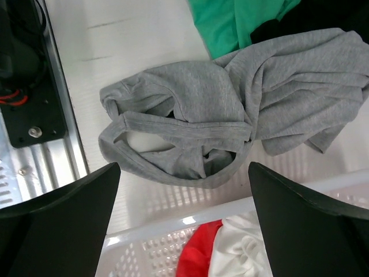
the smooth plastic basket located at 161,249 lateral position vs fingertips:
1.3 in to the left.
